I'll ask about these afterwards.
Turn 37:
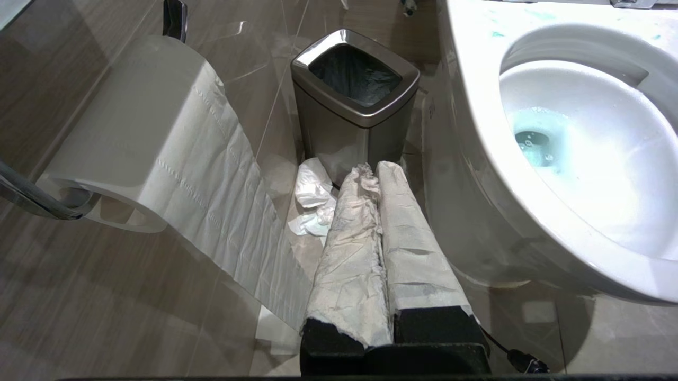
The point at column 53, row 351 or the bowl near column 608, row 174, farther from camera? bowl near column 608, row 174
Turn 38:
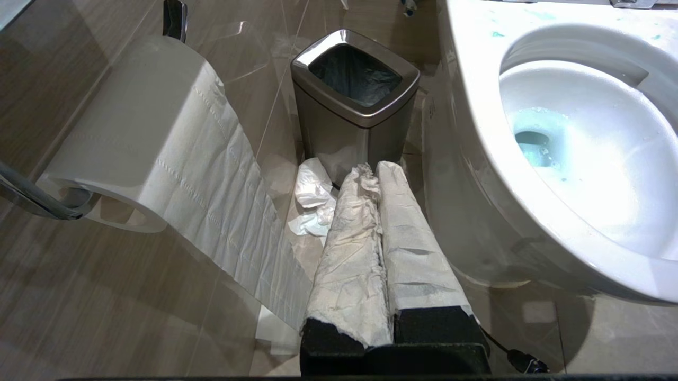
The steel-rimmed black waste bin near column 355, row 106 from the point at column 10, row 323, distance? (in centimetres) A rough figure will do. 52
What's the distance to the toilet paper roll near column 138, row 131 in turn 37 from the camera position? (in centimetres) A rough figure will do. 18
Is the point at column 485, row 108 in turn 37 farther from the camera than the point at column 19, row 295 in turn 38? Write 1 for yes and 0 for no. 1
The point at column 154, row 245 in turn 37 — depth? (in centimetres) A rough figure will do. 34
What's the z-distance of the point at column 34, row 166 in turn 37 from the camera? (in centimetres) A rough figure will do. 21
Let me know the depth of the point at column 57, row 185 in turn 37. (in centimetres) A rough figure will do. 16
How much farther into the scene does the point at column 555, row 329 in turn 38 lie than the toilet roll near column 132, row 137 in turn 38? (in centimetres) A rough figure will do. 51
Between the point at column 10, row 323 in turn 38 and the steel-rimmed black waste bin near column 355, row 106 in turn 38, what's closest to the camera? point at column 10, row 323 in turn 38
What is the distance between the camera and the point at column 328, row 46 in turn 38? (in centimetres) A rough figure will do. 70
